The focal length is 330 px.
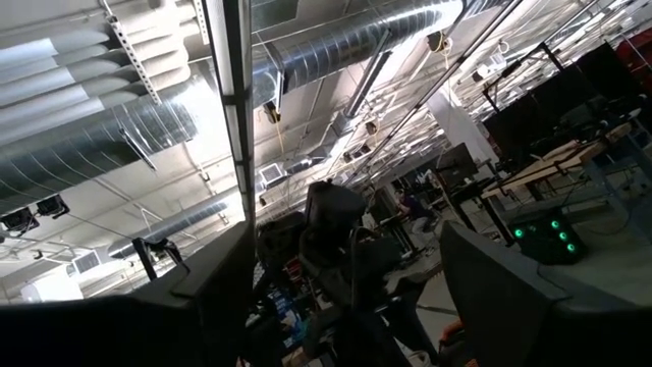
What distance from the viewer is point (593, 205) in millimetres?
2713

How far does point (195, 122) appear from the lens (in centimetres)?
263.1

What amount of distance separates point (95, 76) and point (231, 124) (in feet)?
2.838

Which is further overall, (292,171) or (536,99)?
(292,171)

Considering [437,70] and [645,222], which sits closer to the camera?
[645,222]

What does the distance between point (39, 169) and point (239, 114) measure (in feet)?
4.752

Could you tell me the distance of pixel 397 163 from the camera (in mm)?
5112

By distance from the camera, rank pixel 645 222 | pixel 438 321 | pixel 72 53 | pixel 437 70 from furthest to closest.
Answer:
1. pixel 437 70
2. pixel 438 321
3. pixel 645 222
4. pixel 72 53

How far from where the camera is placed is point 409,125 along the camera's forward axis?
5.112m

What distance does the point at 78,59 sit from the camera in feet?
5.879

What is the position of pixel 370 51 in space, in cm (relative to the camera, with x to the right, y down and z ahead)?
(37.5, -109.2, 276.1)

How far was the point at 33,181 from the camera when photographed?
232.7 cm

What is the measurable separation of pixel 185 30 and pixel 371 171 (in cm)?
360.1

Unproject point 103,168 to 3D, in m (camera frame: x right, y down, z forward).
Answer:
(-1.742, -0.103, 2.567)

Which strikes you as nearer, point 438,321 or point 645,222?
point 645,222

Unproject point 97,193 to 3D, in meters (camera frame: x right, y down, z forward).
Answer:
(-2.595, 0.129, 3.721)

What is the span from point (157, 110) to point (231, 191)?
107.90 inches

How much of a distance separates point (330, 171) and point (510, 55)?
9.774 feet

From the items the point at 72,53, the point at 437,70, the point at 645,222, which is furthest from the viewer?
the point at 437,70

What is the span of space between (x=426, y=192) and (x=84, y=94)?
4216 millimetres

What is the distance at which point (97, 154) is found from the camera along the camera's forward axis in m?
2.398

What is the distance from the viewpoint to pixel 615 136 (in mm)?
2386

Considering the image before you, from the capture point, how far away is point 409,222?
492.8 cm
